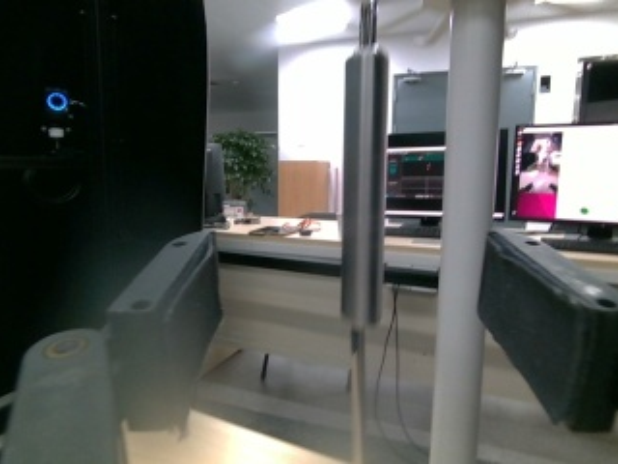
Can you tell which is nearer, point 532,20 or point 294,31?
point 532,20

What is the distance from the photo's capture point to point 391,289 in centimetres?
151.5

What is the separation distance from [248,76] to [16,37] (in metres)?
4.149

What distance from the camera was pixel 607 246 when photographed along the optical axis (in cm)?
140.3

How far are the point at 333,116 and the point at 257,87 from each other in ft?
3.429

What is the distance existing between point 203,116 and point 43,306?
33.00 inches

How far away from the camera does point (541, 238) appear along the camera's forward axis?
5.055 ft

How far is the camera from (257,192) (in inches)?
201.44

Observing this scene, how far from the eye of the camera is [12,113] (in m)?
1.286

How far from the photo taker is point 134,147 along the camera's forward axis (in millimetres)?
1455

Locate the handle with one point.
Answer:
(365, 182)

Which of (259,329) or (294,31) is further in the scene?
(294,31)

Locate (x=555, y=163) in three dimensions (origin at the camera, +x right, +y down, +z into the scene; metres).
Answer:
(0.889, -0.248, 1.501)

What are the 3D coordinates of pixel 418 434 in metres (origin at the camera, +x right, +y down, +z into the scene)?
(0.406, 0.750, 1.553)

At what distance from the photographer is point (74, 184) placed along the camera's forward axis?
4.776 ft

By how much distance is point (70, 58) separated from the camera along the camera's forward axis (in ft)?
4.531

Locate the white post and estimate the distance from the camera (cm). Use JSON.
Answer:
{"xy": [468, 232], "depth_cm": 15.9}

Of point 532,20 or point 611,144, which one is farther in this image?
point 532,20

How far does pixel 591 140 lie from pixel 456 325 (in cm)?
160.8
